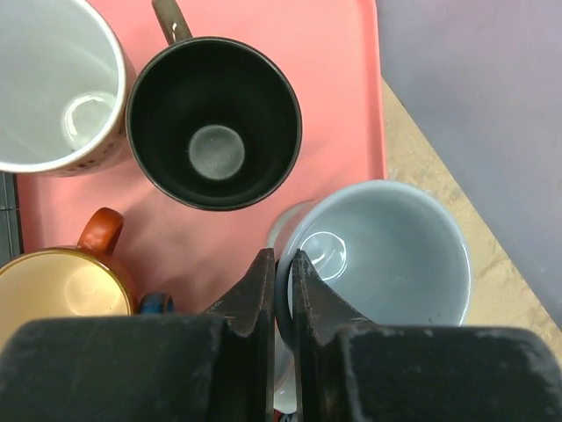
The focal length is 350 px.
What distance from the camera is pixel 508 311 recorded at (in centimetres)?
26.9

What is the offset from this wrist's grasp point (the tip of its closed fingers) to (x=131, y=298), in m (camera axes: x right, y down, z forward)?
(-0.072, 0.020, 0.011)

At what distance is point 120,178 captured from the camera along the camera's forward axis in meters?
0.206

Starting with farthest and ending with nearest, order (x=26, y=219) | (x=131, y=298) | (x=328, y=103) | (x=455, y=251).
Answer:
(x=328, y=103)
(x=26, y=219)
(x=131, y=298)
(x=455, y=251)

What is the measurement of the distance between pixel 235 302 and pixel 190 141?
5.59 inches

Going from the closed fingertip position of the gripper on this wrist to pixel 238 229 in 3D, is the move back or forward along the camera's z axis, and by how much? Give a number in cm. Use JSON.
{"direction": "forward", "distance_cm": 7.2}

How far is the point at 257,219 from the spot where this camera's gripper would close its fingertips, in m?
0.078

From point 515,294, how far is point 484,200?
7.9 centimetres

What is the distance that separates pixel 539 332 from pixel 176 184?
0.304 meters

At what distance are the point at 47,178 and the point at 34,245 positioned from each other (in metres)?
0.039

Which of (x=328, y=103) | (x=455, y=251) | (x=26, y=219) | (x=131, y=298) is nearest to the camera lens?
(x=455, y=251)

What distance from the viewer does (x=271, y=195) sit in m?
0.224

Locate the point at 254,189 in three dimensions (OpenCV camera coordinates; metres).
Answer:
(-0.015, -0.012, 0.154)

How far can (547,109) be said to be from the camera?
227 mm

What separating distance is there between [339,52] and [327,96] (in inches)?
1.22

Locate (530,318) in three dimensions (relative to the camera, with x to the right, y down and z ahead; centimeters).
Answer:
(19.5, 8.2, 27.5)

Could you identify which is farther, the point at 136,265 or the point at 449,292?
the point at 136,265

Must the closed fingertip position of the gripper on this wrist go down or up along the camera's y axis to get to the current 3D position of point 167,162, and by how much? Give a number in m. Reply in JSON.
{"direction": "up", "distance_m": 0.044}

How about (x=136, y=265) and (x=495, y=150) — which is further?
(x=495, y=150)

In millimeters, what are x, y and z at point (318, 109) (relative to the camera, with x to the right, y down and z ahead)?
(20, -71, 228)

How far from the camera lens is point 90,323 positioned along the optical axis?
0.034 metres

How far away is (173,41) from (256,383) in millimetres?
137

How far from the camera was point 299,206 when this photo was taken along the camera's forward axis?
8.80 inches

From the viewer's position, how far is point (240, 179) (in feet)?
0.651

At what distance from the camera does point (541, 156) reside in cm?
23.9

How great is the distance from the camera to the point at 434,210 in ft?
0.432
